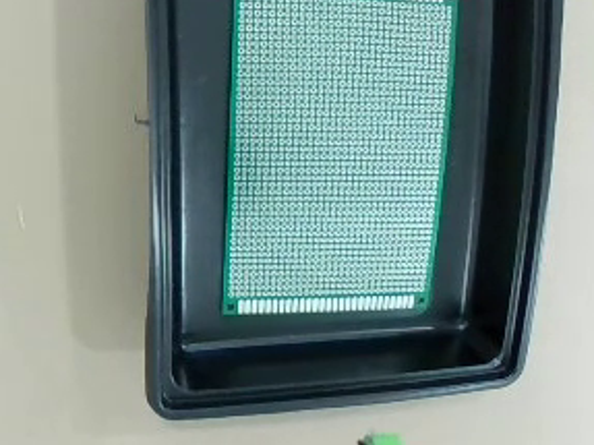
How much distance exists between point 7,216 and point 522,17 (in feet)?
0.618

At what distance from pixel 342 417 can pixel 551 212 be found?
11.7 centimetres

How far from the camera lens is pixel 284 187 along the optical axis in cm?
25.9

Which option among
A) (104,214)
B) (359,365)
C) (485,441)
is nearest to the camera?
(104,214)

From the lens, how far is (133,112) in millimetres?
240

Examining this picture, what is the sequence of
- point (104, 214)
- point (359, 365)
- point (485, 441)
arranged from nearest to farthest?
point (104, 214) < point (359, 365) < point (485, 441)

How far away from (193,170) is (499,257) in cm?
11.5

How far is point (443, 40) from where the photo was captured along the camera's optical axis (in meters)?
0.256

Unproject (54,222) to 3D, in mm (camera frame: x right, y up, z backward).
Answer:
(-82, 0, -244)

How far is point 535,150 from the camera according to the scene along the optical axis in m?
0.249

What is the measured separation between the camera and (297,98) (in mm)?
250

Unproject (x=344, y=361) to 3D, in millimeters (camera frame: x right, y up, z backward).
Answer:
(18, -50, -270)

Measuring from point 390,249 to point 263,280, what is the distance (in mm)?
48

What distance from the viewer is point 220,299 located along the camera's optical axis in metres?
0.265

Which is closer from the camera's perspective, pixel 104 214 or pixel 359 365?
pixel 104 214

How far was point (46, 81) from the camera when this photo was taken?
0.229 m

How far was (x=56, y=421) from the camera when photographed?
26.7 cm

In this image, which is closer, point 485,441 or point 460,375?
point 460,375

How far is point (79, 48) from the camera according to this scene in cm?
22.9

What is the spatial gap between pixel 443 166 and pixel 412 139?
1.6 centimetres

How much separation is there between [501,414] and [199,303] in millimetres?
149

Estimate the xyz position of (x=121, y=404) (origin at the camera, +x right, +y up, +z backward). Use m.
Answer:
(-0.065, -0.069, -0.271)
